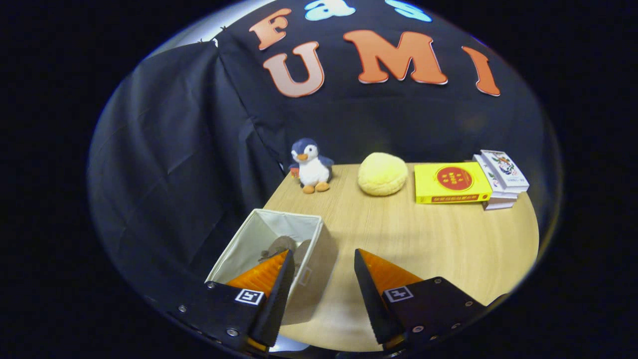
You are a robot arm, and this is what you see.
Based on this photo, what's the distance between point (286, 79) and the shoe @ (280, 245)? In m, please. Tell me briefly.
I'd say 0.832 m.
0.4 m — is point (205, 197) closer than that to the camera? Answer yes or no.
No
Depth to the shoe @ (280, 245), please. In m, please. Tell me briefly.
The depth is 0.393 m.
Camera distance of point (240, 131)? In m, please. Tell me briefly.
About 0.866 m from the camera.
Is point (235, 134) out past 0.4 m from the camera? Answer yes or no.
Yes
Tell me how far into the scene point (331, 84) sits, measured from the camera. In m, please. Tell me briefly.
About 0.588 m.
